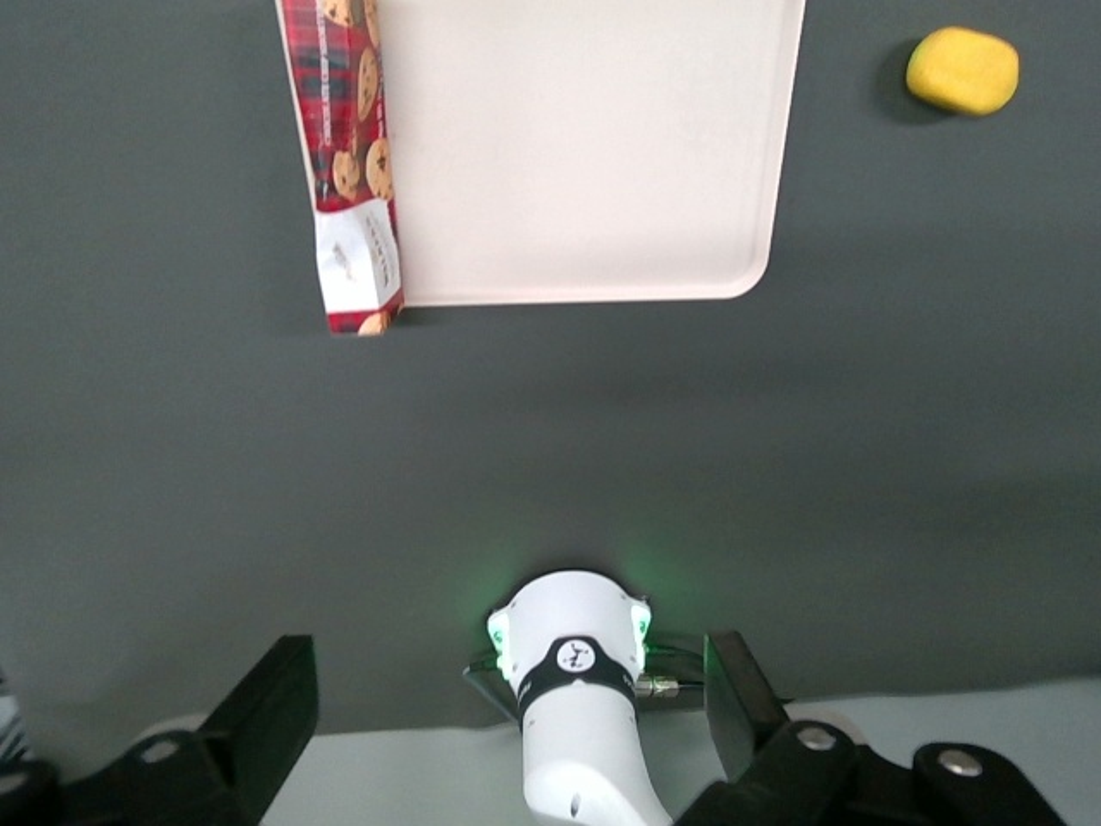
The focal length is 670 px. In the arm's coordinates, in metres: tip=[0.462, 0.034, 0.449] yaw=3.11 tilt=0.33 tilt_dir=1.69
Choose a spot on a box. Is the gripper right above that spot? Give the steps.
Box: at (350, 162)
Spot straight below the gripper: (507, 231)
Offset right in the image ≈ -0.106 m
Offset up in the image ≈ 0.065 m
Image right, in the arm's axes = (cos(yaw), sin(yaw)) = (cos(3.11), sin(3.11)) = (-1.000, 0.032)
Image up, in the arm's axes = (-sin(yaw), cos(yaw)) = (-0.032, -1.000)
Move = offset right * image right + offset up * image up = -0.106 * (-1.000, 0.032) + 0.065 * (-0.032, -1.000) = (0.104, -0.068) m
Goal = tip + move = (0.462, 0.034) + (0.104, -0.068) = (0.566, -0.034) m
Length of the move = sqrt(0.104^2 + (-0.068)^2) = 0.124 m
Lined up (within 0.02 m)? 0.124 >= 0.02, so no
